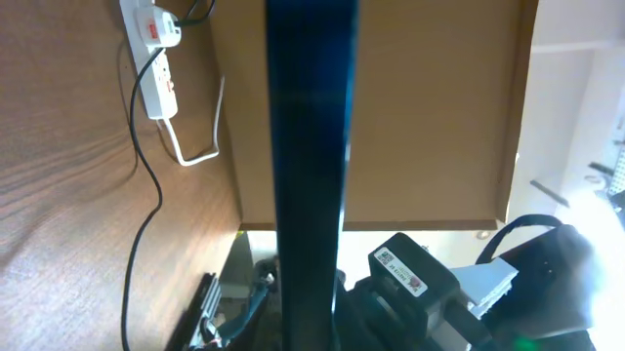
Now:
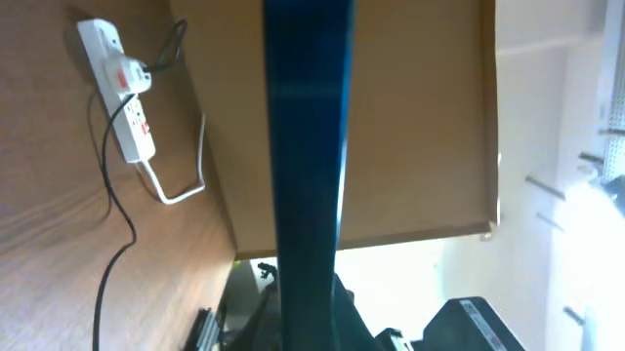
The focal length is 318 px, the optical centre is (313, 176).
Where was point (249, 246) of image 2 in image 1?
[253, 218]
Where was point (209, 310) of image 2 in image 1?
[213, 275]
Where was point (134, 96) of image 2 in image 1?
[162, 50]
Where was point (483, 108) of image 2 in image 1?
[509, 104]
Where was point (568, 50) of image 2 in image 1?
[597, 54]
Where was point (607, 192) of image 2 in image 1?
[613, 203]
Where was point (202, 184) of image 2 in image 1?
[216, 150]
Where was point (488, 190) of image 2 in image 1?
[501, 188]
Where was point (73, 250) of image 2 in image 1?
[95, 200]
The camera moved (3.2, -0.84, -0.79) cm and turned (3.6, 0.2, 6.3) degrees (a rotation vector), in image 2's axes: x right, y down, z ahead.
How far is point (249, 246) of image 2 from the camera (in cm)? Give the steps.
Match in image 1: (253, 218)
Lens distortion: small
Corrected for the turn = (253, 218) rotated by (-3.6, -0.2, -6.3) degrees = (257, 245)
Shift in x = 257 - 249 = 8 px, too small to triangulate
Estimated depth ≈ 100.9 cm
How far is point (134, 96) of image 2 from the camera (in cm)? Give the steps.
Match in image 1: (162, 50)
Lens distortion: small
Corrected for the turn = (162, 50) rotated by (-3.6, -0.2, -6.3) degrees = (152, 89)
Shift in x = 152 - 134 = 18 px
Pixels from centre = 152 - 313 = -161 px
Depth = (focal length × move right - pixels from centre × move ahead) / shift = (318 × 3.2 - (-161) × (-0.79)) / 18 = (1017.6 - 127.19) / 18 = 890.41 / 18 = 49.5 cm
